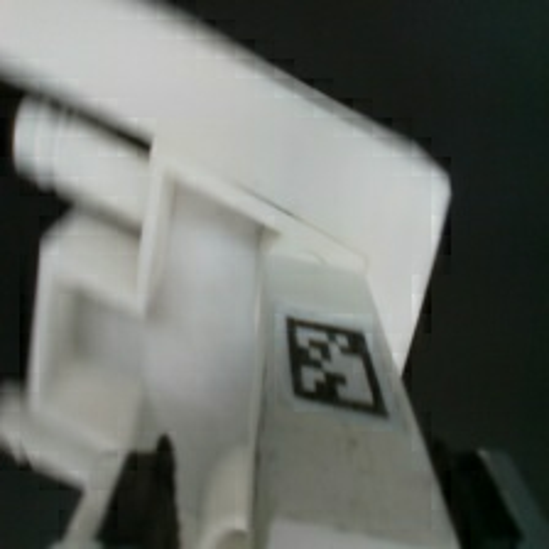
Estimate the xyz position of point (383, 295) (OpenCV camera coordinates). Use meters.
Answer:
(0.035, 0.005, 0.131)

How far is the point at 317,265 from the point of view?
122 mm

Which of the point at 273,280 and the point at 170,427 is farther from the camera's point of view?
the point at 170,427

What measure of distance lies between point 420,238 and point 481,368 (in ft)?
0.222

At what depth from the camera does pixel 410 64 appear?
14.4cm

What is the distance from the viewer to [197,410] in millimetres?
172

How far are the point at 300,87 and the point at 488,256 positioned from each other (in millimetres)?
87

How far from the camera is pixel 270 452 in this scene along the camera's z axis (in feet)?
0.222

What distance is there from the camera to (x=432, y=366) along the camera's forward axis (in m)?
0.169

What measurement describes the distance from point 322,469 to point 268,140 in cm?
7.0

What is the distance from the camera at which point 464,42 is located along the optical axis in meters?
0.143

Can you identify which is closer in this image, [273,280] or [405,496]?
[405,496]

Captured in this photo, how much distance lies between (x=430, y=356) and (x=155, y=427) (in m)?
0.122

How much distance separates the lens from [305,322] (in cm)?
9.7

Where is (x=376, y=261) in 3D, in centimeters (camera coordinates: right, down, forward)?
(3.2, -0.2, 12.8)

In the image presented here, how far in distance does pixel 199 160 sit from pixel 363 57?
0.214 feet

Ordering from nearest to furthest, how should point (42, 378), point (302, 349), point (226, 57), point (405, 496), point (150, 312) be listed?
point (405, 496) → point (302, 349) → point (226, 57) → point (42, 378) → point (150, 312)

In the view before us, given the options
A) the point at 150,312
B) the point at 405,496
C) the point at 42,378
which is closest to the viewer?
the point at 405,496

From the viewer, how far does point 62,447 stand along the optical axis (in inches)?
6.09

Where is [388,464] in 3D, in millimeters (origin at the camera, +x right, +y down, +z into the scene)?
(20, 20, 71)

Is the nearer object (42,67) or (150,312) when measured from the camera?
(42,67)

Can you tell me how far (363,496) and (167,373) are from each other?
0.121 m

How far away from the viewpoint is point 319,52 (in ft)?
0.469
